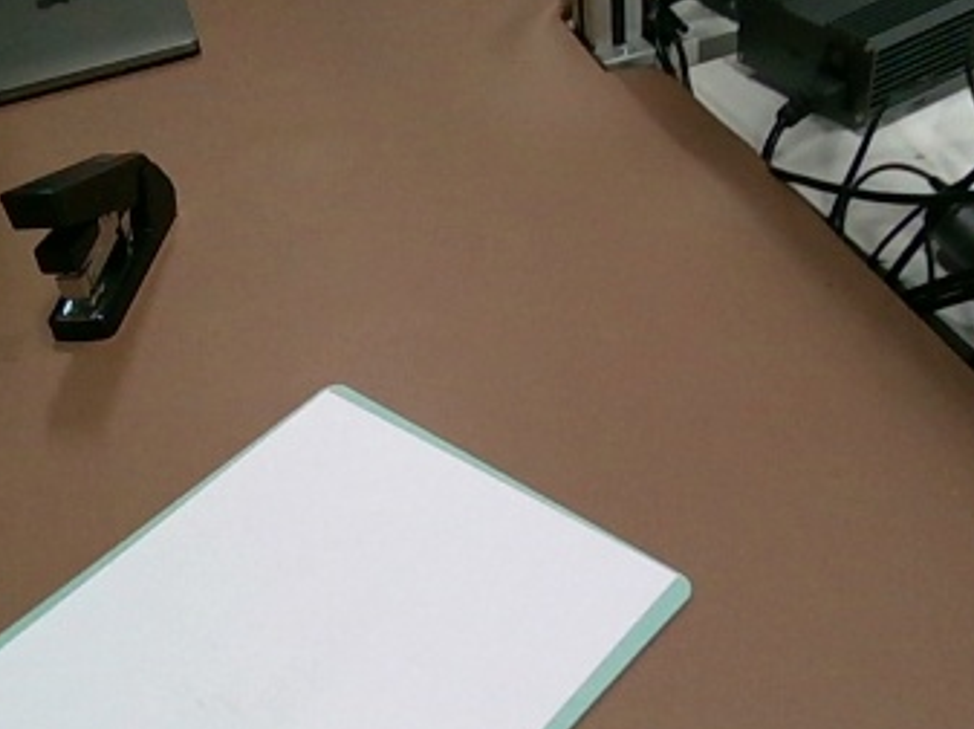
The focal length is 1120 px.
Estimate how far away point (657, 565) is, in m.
0.466
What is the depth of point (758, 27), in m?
0.735
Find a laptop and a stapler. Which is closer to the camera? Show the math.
Laptop: at (73, 10), depth ≈ 94.9 cm
Stapler: at (105, 209), depth ≈ 63.0 cm
Depths: 63.0 < 94.9
Closer: stapler
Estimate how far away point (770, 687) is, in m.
0.421
